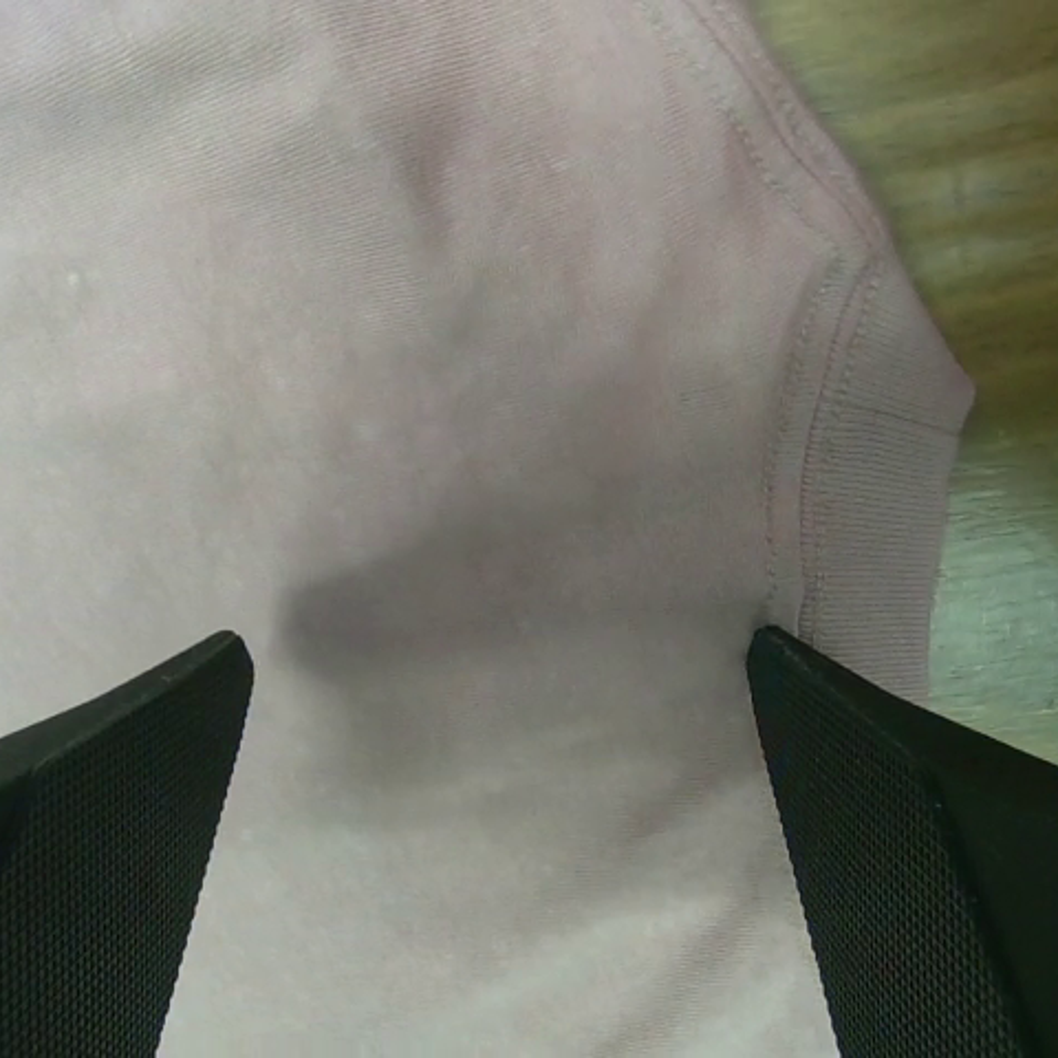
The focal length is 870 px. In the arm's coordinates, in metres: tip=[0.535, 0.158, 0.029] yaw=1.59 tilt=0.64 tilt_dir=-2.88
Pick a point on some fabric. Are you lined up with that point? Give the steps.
Fabric: at (474, 353)
Spot straight below the gripper: (504, 628)
Offset right in the image ~ -0.004 m
Offset up in the image ~ 0.050 m
Image right, in the arm's axes = (cos(yaw), sin(yaw)) = (cos(1.59), sin(1.59)) = (-0.019, 1.000)
Image up, in the arm's axes = (-sin(yaw), cos(yaw)) = (-1.000, -0.019)
Move = offset right * image right + offset up * image up = -0.004 * (-0.019, 1.000) + 0.050 * (-1.000, -0.019) = (-0.050, -0.005) m
Goal = tip + move = (0.535, 0.158) + (-0.050, -0.005) = (0.485, 0.153) m
Length of the move = sqrt((-0.050)**2 + (-0.005)**2) = 0.050 m
Lined up (within 0.02 m)? 0.050 >= 0.02, so no
